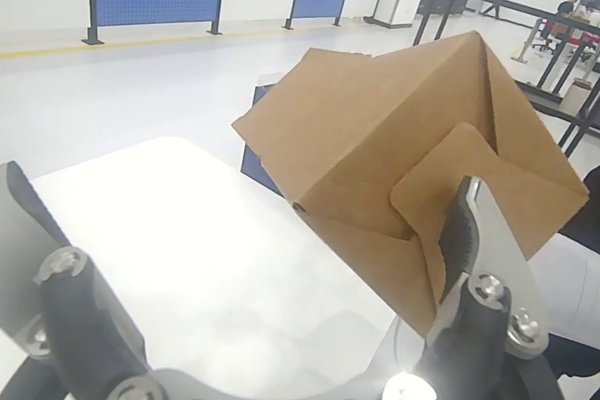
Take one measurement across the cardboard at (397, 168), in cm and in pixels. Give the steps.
Real size ≈ 9.0 cm
Opposite edges: (314, 230), (514, 83)
Size in pixels = sqrt((514 - 314)^2 + (230 - 83)^2) = 248 px
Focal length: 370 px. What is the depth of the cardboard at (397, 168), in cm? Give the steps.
Distance = focal length * real size / size in pixels = 370 * 9.0 / 248 = 13.4 cm
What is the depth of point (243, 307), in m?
0.502
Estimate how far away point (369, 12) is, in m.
6.128
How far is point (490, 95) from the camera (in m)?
0.131
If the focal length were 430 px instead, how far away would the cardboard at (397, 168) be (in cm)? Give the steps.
Distance = focal length * real size / size in pixels = 430 * 9.0 / 248 = 15.6 cm
